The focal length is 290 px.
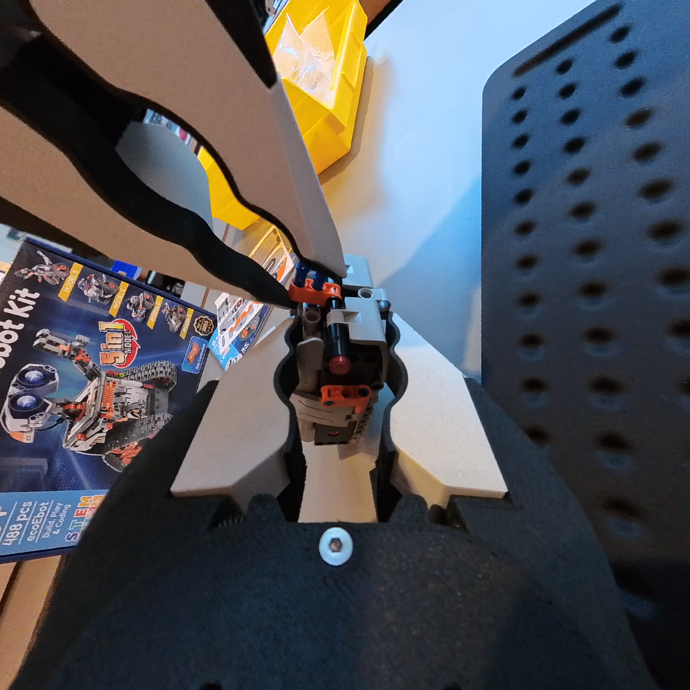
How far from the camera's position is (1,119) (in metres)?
0.06

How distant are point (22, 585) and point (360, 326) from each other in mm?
6183

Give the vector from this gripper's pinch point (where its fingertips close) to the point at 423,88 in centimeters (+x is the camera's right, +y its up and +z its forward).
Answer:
(8.0, 24.5, 14.1)

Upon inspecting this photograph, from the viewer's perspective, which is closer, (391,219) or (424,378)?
(424,378)

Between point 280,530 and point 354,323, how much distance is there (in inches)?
3.13

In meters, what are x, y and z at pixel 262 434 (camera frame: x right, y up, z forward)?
(-0.021, -0.023, 0.075)

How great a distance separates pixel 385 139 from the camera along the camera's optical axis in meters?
0.31

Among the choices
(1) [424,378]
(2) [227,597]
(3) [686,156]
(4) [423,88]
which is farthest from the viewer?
(4) [423,88]

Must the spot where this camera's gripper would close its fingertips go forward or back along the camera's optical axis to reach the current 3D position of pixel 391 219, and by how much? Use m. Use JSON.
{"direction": "forward", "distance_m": 0.110}

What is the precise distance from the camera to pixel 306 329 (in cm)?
12.9

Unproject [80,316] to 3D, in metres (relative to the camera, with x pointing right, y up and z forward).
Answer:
(-0.311, 0.034, 0.340)

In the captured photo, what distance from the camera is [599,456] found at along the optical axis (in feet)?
0.36

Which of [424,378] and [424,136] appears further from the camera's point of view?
[424,136]

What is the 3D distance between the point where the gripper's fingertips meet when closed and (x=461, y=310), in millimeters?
85

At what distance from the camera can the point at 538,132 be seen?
0.17 meters

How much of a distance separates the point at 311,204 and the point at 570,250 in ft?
0.42

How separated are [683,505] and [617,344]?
5.7 centimetres

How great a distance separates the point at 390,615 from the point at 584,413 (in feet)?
0.38

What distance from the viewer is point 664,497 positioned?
0.313 ft

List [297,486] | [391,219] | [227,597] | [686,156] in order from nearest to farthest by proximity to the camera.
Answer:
[227,597] < [686,156] < [297,486] < [391,219]

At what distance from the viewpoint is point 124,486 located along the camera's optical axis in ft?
0.21

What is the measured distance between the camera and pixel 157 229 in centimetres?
8.5

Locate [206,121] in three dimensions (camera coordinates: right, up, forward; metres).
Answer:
(-0.031, 0.050, 0.065)

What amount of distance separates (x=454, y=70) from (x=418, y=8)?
0.18 meters

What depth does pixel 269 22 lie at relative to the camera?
0.87m

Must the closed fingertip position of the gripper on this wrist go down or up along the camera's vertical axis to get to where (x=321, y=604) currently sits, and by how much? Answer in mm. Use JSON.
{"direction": "down", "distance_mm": 54}

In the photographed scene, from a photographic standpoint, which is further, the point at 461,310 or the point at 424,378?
the point at 461,310
